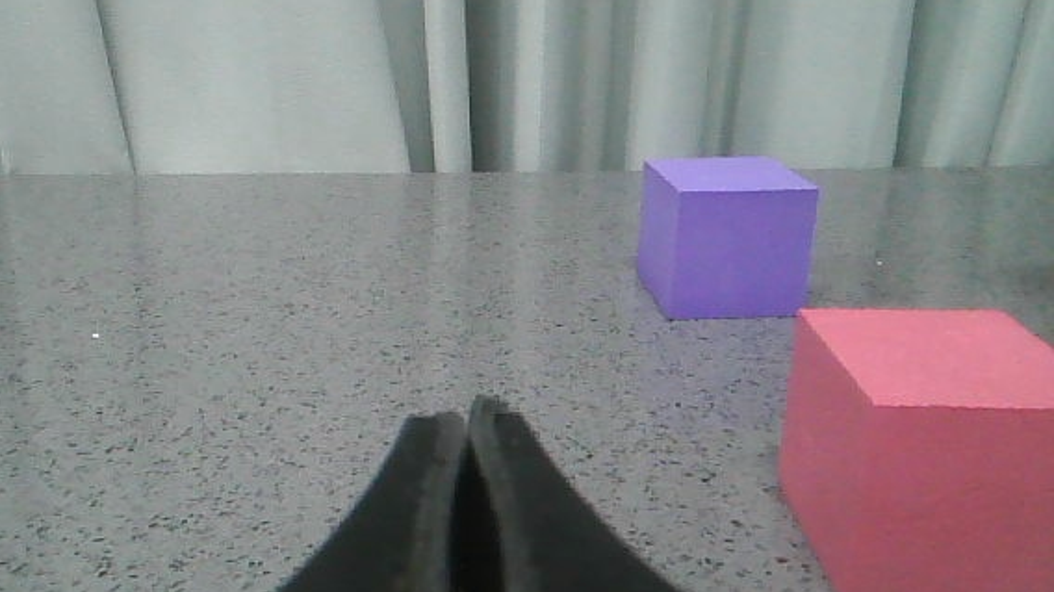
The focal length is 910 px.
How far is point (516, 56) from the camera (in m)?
0.65
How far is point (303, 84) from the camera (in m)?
0.63
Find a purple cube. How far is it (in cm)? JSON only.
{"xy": [730, 219], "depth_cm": 39.1}
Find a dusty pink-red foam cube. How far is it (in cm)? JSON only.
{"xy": [915, 466], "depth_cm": 21.9}
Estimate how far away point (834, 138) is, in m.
0.66
